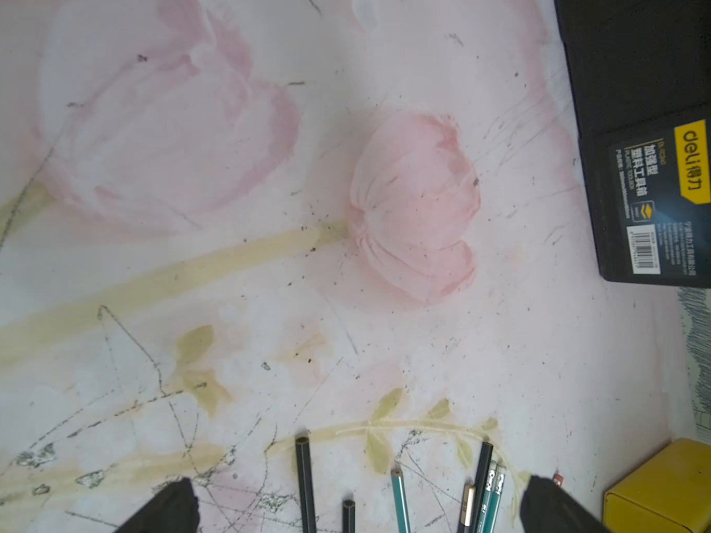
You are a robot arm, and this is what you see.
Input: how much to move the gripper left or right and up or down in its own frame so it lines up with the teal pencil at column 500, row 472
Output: Shift 10.8 cm to the right and 14.3 cm down.
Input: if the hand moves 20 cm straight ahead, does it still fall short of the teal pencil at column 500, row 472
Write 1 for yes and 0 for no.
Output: 0
